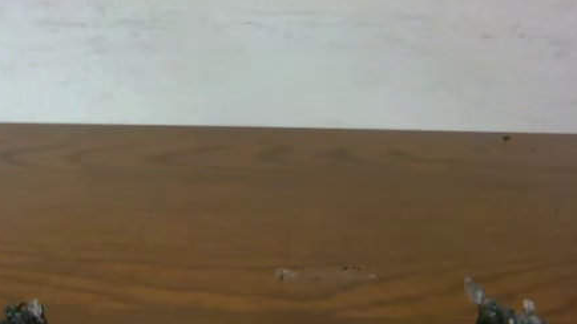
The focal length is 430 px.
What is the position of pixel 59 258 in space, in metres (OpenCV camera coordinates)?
(-0.197, 0.083, 0.349)

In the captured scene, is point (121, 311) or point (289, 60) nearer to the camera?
point (121, 311)

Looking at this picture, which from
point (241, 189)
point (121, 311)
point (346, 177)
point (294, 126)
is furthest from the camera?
point (294, 126)

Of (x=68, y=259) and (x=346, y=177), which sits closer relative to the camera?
(x=68, y=259)

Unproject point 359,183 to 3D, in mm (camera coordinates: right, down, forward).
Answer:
(79, 25, 494)

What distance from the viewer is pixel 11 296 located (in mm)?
307

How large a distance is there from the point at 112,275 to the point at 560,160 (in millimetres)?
547

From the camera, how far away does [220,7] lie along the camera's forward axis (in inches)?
21.61

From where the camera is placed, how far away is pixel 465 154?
576 millimetres

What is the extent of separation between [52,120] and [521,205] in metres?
0.611

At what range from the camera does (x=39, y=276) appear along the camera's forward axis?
328 mm

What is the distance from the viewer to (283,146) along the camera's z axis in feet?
1.871

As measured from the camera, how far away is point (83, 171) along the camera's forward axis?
0.481m

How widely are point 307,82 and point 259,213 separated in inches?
9.31

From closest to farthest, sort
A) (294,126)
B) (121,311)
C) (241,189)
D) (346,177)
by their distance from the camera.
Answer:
(121,311) → (241,189) → (346,177) → (294,126)

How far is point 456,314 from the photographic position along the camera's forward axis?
1.075ft

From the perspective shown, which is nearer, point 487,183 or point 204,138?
point 487,183

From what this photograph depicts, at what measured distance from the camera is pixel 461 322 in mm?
321

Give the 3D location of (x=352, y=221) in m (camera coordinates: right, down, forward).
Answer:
(0.062, 0.059, 0.429)

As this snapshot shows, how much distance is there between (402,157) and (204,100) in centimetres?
27.5

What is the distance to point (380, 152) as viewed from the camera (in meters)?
0.568

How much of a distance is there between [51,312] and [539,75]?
25.02 inches

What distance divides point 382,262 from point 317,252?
0.183ft
